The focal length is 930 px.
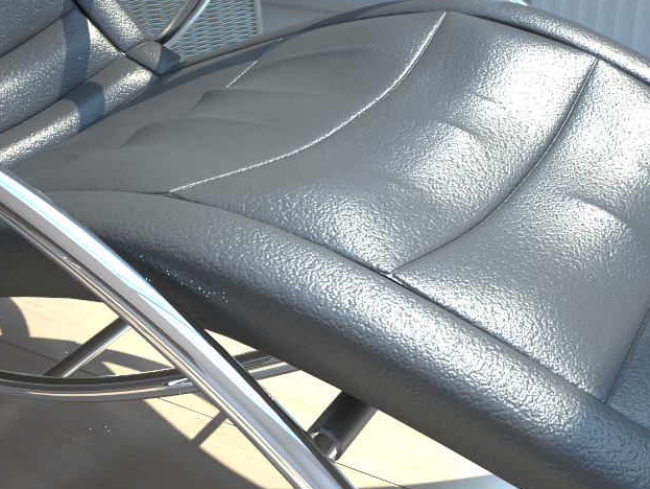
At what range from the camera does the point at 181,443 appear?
1302 mm

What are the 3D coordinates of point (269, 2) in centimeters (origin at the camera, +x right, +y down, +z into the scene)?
(-19, -82, 319)

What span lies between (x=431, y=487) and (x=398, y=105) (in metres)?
0.52

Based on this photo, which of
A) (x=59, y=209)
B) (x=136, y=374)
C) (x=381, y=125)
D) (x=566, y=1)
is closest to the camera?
(x=59, y=209)

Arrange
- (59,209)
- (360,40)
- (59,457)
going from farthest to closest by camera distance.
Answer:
1. (59,457)
2. (360,40)
3. (59,209)

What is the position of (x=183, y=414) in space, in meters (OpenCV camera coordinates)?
(-0.21, 0.25, 1.36)

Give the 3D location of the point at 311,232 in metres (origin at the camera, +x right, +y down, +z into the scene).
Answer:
(-0.01, -0.01, 0.72)

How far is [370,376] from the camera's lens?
63cm

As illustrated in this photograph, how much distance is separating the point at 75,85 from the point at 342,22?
43 cm

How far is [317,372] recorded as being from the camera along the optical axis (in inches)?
25.9

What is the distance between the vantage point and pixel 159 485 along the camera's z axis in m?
1.23

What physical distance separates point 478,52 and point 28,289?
562 millimetres

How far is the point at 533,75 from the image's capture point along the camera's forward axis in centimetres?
103

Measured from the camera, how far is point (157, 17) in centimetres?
237

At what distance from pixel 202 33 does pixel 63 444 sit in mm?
1400

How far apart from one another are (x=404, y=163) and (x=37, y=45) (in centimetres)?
77

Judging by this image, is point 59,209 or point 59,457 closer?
point 59,209

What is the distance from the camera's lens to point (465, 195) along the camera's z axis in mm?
843

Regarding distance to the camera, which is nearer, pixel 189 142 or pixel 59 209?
pixel 59 209

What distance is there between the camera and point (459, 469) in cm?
122

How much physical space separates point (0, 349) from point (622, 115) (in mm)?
1045

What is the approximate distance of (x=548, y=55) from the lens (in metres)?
1.06

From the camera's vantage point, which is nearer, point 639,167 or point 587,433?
point 587,433
